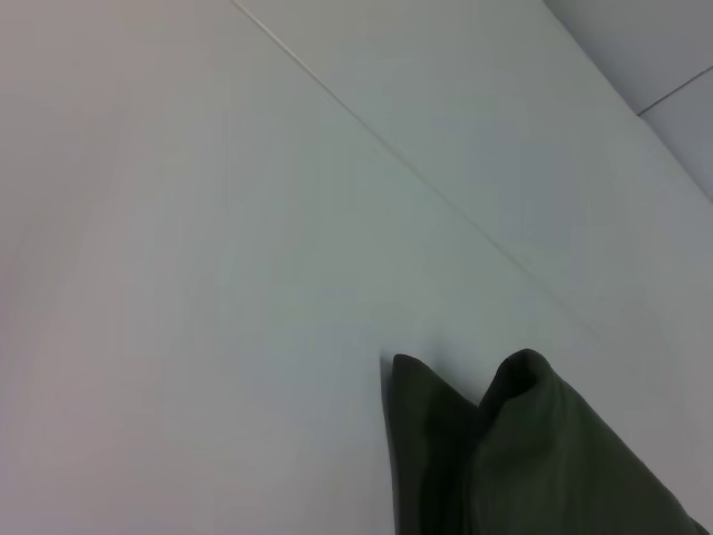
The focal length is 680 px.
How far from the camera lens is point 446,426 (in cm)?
25.6

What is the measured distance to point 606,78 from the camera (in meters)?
0.93

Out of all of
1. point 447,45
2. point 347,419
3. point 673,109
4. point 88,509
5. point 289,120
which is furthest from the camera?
point 673,109

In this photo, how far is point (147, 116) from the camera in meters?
0.23

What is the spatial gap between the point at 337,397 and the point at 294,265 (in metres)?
0.05

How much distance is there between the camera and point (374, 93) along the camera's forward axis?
37.9cm

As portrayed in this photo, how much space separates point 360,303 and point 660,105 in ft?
2.80

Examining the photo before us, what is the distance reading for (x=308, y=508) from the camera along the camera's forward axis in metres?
0.20

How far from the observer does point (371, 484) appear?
0.734ft

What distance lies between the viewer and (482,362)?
1.042 ft

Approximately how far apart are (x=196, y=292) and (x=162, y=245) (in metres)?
0.02

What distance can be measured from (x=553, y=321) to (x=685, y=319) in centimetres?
28.8

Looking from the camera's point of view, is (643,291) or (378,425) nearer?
(378,425)

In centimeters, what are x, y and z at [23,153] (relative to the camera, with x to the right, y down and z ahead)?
(-9.0, -3.3, 19.0)

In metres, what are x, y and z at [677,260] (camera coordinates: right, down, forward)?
(0.344, -0.012, 0.717)

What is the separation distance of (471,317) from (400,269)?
50mm

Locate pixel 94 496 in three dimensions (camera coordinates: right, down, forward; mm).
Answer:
(-58, 51, 157)

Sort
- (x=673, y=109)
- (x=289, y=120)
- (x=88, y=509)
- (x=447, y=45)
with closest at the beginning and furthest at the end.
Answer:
(x=88, y=509) → (x=289, y=120) → (x=447, y=45) → (x=673, y=109)

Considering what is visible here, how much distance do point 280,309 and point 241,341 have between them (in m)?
0.02

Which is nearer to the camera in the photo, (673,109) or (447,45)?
(447,45)

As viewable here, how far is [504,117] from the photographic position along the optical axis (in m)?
0.53

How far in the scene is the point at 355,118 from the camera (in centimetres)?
34.8

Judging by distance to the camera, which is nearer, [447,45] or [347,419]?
[347,419]
